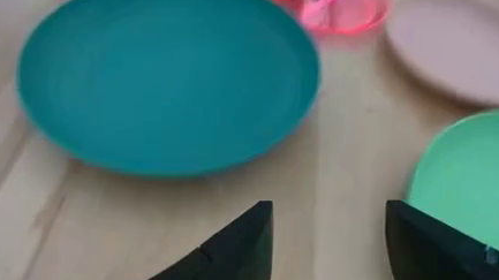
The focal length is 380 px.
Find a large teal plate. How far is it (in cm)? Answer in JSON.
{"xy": [168, 63], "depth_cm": 36.7}
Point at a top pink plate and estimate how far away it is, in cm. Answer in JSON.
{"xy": [466, 50], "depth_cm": 44.9}
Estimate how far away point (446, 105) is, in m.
0.387
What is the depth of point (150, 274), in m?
0.249
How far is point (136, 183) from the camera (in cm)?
28.8
